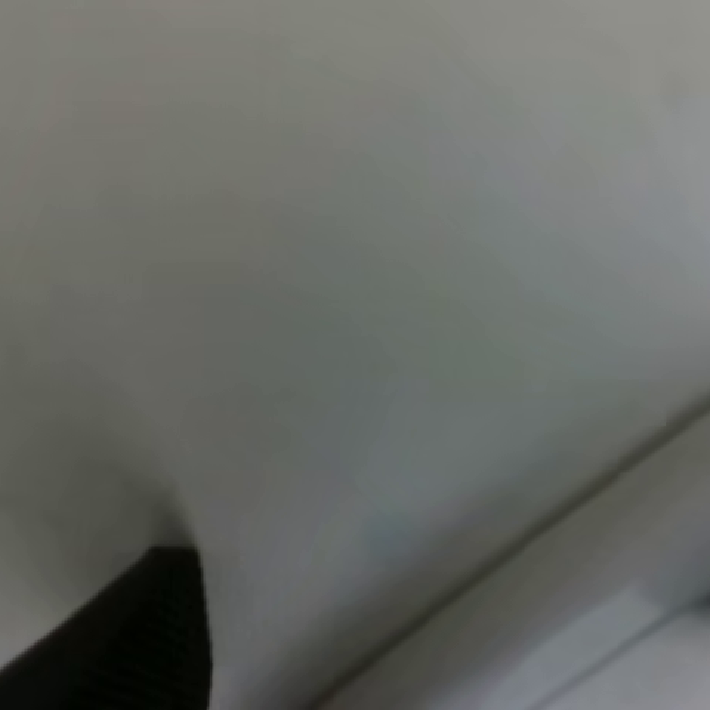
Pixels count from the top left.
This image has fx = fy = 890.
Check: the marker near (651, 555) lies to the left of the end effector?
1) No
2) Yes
1
